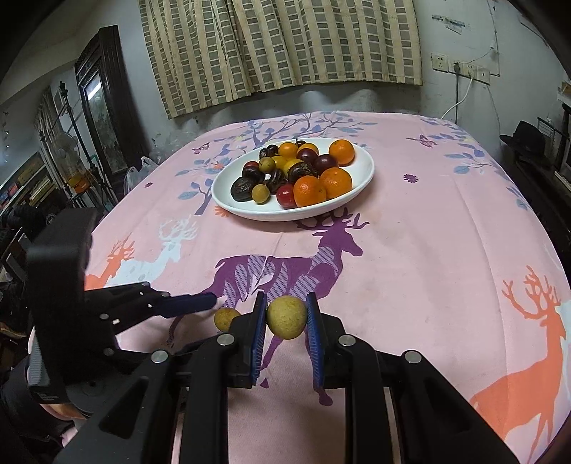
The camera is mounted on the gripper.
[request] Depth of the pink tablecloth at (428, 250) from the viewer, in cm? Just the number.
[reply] 19.9
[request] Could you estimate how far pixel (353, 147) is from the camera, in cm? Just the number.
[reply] 33.4
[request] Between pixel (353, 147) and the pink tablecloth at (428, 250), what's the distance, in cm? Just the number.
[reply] 21.9
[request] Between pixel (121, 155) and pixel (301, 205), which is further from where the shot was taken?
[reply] pixel (121, 155)
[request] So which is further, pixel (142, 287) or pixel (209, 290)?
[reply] pixel (209, 290)
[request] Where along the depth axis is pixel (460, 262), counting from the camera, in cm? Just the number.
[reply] 17.6
